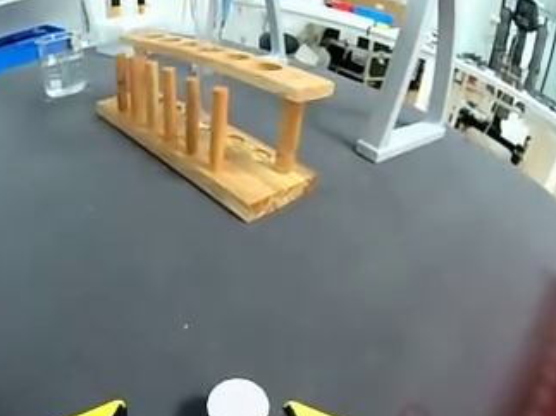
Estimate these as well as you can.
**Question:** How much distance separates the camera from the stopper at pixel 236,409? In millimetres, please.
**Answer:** 110

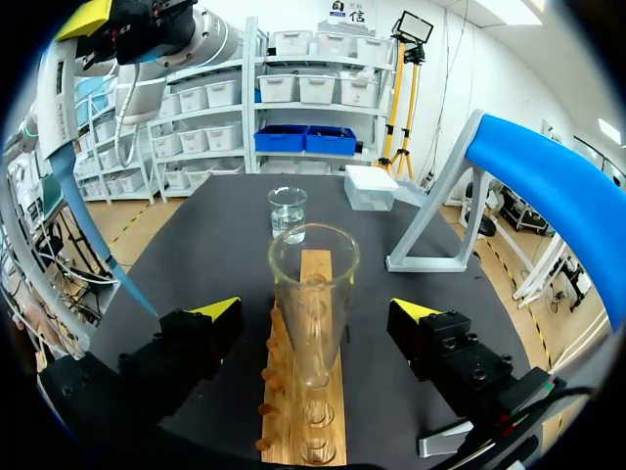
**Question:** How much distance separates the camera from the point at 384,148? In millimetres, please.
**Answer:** 1552

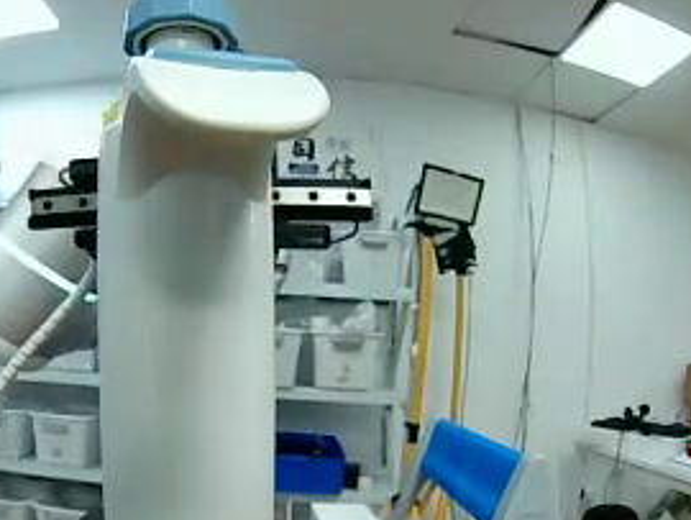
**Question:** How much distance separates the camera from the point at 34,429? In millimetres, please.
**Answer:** 1928

